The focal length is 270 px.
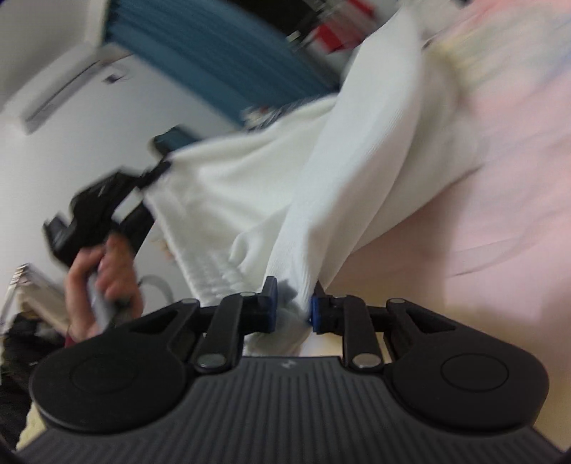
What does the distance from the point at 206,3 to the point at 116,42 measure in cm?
117.5

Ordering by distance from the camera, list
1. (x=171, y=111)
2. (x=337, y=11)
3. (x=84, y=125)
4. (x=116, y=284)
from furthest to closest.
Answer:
(x=171, y=111) > (x=84, y=125) > (x=337, y=11) > (x=116, y=284)

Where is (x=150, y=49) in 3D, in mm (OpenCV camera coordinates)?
(-1236, -1548, 1718)

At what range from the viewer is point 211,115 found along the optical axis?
6.939 feet

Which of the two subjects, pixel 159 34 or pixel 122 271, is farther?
pixel 159 34

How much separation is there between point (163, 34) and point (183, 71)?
1.340 feet

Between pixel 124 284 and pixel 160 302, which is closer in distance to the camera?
pixel 124 284

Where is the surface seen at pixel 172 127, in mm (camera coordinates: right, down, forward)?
(-950, -781, 1880)

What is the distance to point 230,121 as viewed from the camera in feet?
7.152

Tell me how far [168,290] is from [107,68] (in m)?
2.018

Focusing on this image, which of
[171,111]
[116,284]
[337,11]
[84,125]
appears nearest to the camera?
[116,284]

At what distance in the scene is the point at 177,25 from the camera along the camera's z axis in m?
1.492

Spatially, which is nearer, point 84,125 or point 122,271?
point 122,271

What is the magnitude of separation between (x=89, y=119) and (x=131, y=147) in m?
0.471

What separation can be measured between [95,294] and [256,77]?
1950mm

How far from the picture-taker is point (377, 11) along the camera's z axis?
1.154m

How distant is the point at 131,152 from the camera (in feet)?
5.373

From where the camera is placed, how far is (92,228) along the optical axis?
26.3 cm

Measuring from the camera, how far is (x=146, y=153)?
1705 mm

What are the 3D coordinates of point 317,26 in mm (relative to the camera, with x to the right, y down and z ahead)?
(150, -1142, 1218)

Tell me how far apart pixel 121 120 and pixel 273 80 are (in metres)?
1.206

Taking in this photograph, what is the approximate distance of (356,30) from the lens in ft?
3.881
